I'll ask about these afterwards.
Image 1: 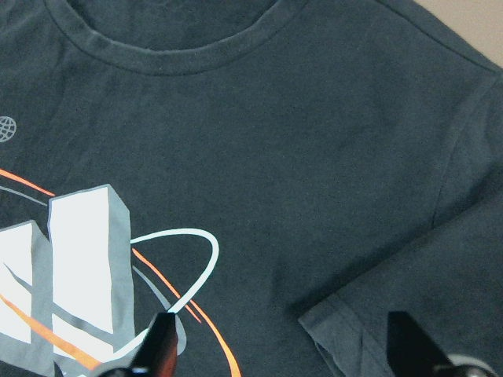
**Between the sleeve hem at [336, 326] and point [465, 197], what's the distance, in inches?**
4

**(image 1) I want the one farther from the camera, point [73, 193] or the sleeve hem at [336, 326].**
point [73, 193]

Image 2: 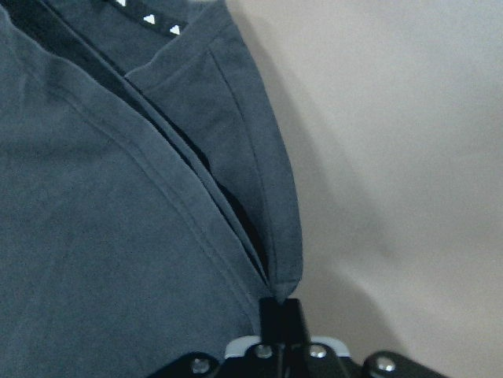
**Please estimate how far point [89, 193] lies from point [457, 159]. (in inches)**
8

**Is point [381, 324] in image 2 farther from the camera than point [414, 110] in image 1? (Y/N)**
N.

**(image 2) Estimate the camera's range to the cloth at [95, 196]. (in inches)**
8

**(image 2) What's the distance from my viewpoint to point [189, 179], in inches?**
8

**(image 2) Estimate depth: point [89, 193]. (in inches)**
8

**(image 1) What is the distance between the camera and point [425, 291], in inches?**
7

